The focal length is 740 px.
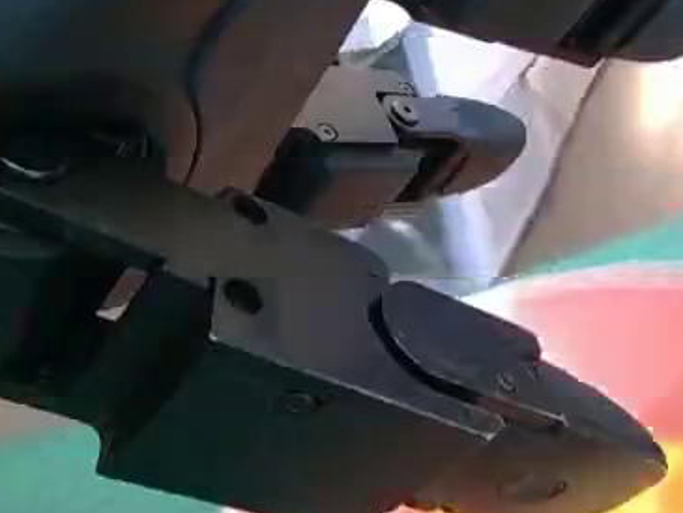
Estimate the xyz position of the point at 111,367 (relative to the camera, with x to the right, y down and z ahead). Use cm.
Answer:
(-2.1, 1.0, 6.9)

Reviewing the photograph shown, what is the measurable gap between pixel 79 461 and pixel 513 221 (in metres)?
1.170

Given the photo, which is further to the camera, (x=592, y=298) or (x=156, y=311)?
(x=592, y=298)

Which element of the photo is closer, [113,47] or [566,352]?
[113,47]

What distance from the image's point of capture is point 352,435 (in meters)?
0.071

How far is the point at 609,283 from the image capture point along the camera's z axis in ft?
0.814

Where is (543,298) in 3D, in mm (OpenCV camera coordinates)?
(71, 15, 255)

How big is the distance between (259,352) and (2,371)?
2.4 centimetres

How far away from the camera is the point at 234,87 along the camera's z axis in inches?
2.84

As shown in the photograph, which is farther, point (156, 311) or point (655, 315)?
point (655, 315)

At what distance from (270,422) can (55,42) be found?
0.121 ft

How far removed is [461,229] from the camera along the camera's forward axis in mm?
1293

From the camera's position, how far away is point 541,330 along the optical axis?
0.845 ft

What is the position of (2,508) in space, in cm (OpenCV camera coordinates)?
(-16.7, 12.5, 38.2)

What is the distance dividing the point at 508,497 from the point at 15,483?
369 mm

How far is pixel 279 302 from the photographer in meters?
0.067

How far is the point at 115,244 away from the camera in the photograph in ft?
0.201

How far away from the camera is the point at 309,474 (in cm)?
7.6

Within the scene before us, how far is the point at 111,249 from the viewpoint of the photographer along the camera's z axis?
0.062 metres

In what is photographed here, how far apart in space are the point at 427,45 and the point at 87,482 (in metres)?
0.958

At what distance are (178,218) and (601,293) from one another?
21.1 cm
